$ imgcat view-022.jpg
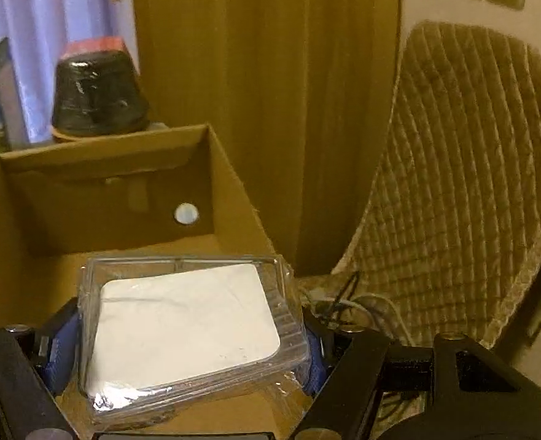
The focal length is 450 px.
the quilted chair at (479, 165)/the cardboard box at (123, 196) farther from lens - The quilted chair.
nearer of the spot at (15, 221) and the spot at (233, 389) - The spot at (233, 389).
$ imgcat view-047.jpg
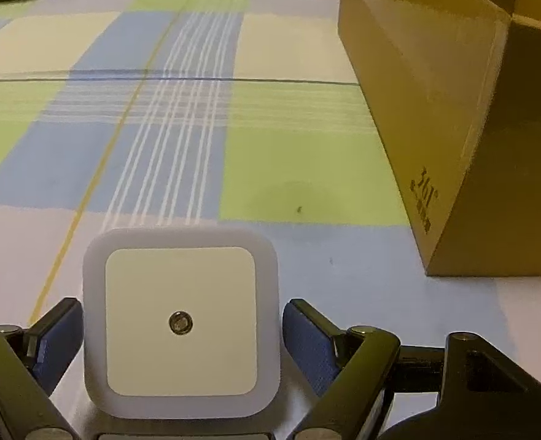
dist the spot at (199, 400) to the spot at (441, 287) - 5.7 inches.
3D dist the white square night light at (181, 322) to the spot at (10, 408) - 2.6 inches.
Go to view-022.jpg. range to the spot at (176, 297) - 5.0 inches.
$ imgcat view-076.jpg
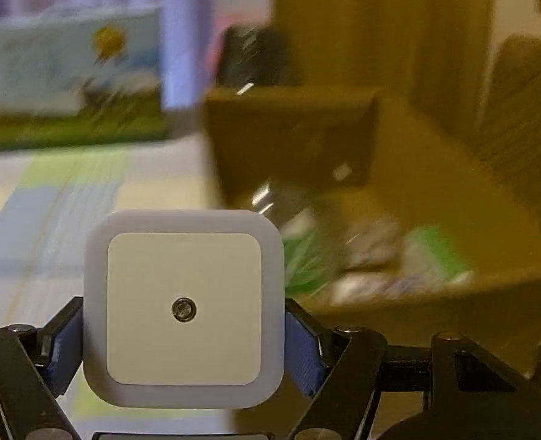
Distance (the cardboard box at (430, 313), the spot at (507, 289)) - 2.0 inches.
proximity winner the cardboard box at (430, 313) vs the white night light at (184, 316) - The white night light.
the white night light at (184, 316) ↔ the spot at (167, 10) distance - 59.3 inches.
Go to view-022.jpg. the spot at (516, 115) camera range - 21.3 inches.
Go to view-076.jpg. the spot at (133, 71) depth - 23.4 inches.
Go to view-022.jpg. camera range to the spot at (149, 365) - 4.2 inches.
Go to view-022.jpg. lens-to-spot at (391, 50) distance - 33.4 inches.
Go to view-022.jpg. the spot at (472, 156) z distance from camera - 25.0 inches.
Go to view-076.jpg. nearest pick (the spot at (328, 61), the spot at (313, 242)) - The spot at (313, 242).
